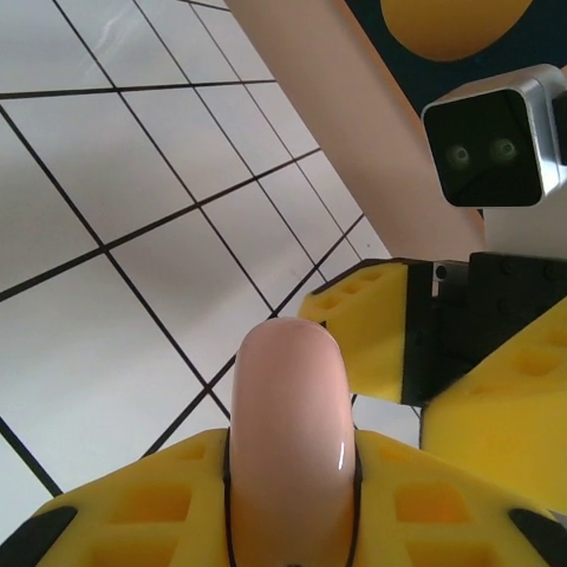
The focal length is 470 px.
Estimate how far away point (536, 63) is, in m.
0.531
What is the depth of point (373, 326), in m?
0.177
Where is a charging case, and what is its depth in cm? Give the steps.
Pixel: (289, 414)
Edge pixels: (229, 442), (354, 442)
Size in pixels = 354 - 229 = 125 px
True size ≈ 2.0 cm
Distance = focal length * true size / size in pixels = 470 * 2.0 / 125 = 7.5 cm
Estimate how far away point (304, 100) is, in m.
0.633
